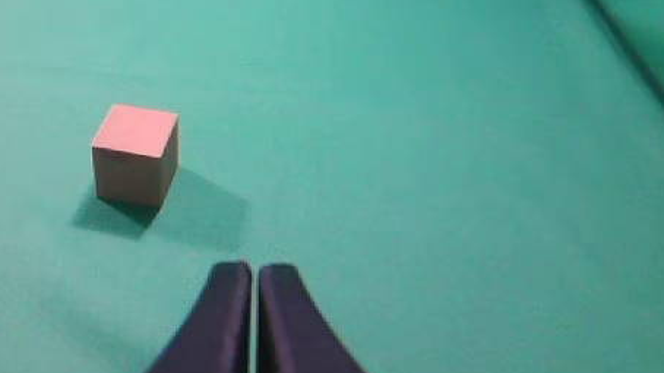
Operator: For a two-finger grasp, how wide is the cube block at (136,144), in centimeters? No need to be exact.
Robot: 4
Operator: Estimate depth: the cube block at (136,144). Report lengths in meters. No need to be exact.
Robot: 0.31
